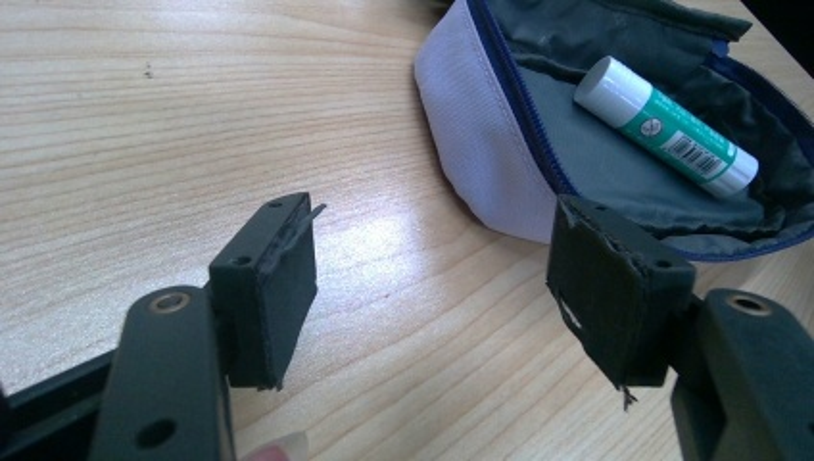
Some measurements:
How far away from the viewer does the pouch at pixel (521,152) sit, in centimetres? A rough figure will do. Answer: roughly 13 centimetres
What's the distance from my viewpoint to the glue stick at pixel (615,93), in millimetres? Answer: roughly 200 millimetres
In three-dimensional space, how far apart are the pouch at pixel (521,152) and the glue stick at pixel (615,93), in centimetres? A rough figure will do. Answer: roughly 11 centimetres
